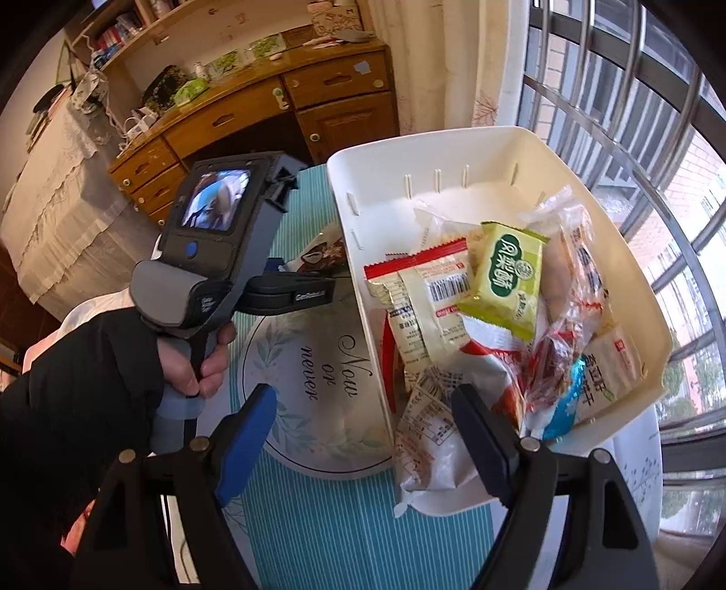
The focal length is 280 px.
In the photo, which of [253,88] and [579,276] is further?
[253,88]

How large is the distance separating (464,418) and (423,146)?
279mm

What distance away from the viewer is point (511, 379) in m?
0.10

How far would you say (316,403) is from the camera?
0.806ft

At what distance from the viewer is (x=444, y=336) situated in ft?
0.52

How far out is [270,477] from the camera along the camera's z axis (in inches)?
8.73

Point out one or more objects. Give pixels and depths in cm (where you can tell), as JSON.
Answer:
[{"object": "green packet", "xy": [508, 277], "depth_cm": 14.9}, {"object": "bin", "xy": [454, 141], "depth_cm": 25.9}, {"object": "printed leaf medallion", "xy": [313, 363], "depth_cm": 26.2}, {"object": "barred window", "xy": [635, 114]}]

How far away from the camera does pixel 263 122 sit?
804 millimetres

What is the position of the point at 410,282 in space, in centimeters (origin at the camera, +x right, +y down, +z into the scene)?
(2.8, -1.8, 16.4)

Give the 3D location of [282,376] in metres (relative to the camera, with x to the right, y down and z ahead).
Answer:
(-0.080, 0.063, 0.262)

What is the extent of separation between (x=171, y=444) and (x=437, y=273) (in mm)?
215

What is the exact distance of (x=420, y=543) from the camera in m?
0.18

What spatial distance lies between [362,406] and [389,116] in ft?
3.27

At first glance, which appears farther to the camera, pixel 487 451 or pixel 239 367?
pixel 239 367

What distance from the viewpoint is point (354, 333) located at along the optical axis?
10.54 inches

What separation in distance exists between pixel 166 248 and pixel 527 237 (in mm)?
248

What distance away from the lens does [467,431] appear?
9.4cm

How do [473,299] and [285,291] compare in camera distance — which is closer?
[473,299]
